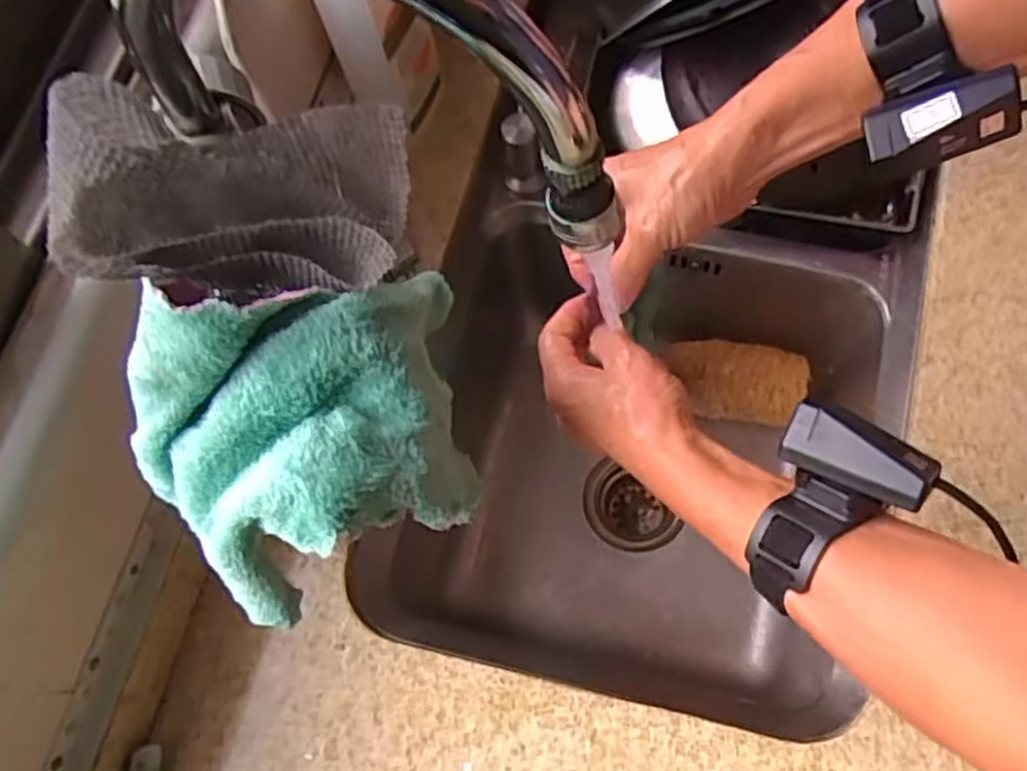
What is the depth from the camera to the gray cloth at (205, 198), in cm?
32.4
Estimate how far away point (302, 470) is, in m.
0.30
